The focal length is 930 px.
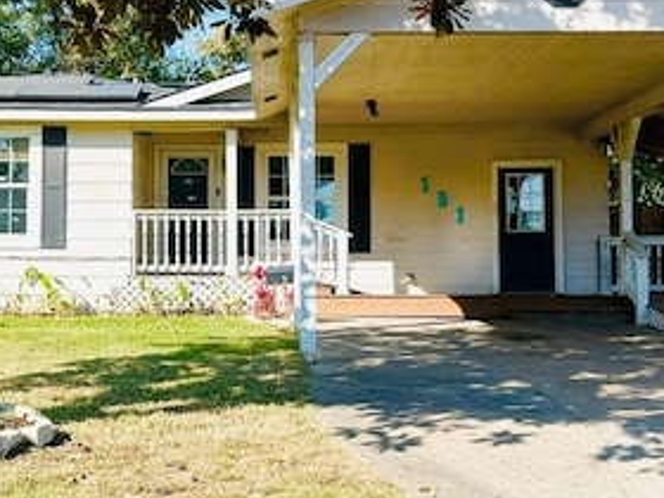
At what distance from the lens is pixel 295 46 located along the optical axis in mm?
8963

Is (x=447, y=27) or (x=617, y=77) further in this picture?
(x=617, y=77)

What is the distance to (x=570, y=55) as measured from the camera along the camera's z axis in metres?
10.1

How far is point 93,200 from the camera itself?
13.3 metres

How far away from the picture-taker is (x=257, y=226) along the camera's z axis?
13686 mm

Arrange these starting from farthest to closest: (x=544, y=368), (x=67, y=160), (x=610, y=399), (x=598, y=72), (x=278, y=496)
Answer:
(x=67, y=160) → (x=598, y=72) → (x=544, y=368) → (x=610, y=399) → (x=278, y=496)

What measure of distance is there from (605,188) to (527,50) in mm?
5903

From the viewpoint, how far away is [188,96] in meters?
13.2

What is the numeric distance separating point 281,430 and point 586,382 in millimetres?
3224

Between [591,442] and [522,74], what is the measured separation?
20.5 ft

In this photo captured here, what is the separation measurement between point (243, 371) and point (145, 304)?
17.8 ft

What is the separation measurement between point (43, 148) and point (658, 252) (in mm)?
9565

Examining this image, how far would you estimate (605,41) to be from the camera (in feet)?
30.9

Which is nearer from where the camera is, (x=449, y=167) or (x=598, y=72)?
(x=598, y=72)

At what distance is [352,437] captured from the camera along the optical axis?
225 inches

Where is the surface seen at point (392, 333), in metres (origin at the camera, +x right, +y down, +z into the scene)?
(0.71, 1.01, 11.42)

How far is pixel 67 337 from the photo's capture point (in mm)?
10379

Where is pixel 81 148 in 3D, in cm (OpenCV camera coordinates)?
(-365, -147, 1324)

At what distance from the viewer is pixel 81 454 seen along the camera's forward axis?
505 cm

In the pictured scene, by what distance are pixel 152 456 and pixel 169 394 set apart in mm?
1896

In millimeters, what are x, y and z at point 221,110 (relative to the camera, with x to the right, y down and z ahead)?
(-1601, -2004, 13275)

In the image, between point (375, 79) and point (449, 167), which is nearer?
point (375, 79)

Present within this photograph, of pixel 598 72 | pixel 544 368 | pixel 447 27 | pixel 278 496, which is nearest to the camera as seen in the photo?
pixel 278 496
